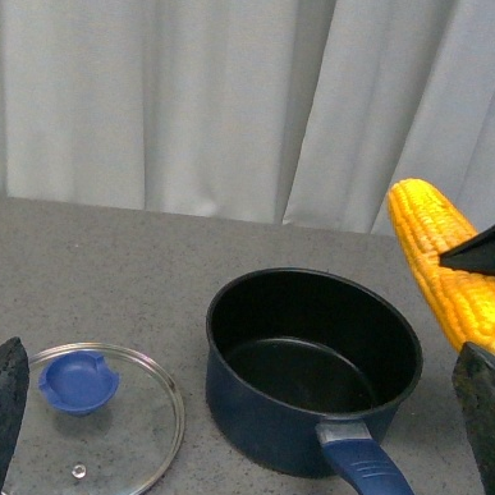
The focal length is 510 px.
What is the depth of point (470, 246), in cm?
28.6
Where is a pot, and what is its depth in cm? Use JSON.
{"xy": [314, 361], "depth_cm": 48.6}
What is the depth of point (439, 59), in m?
0.569
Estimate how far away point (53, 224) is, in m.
0.690
